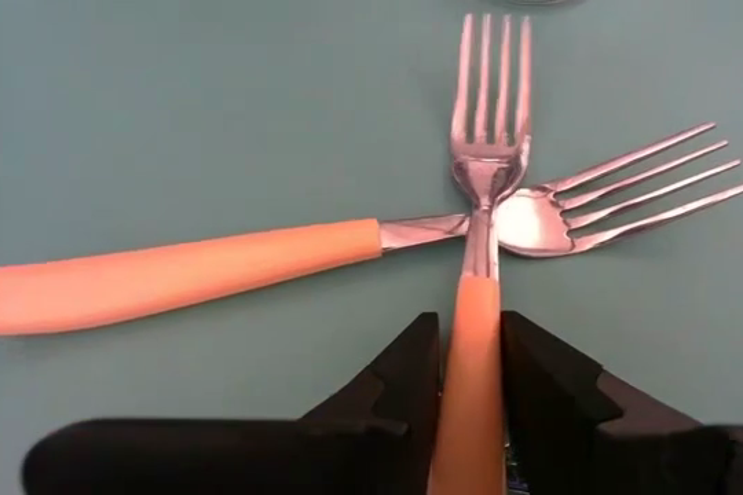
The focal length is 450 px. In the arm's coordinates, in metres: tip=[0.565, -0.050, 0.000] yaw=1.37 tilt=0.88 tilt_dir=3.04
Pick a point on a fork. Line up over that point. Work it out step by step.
Fork: pixel (465, 343)
Where the gripper would land: (466, 329)
Error right in the picture ~ -0.001 m
Error up in the picture ~ -0.007 m
Picture right, in the arm's axes = (cos(yaw), sin(yaw)) = (cos(1.37), sin(1.37)) = (0.199, 0.980)
Picture up, in the arm's axes = (-sin(yaw), cos(yaw)) = (-0.980, 0.199)
Move = error right * picture right + error up * picture up = -0.001 * (0.199, 0.980) + (-0.007) * (-0.980, 0.199) = (0.007, -0.002) m
New position = tip + move = (0.565, -0.050) + (0.007, -0.002) = (0.572, -0.052) m
Distance to move = sqrt(0.007**2 + (-0.002)**2) = 0.007 m
Lined up before the move (within 0.02 m)? 0.007 < 0.02, so yes
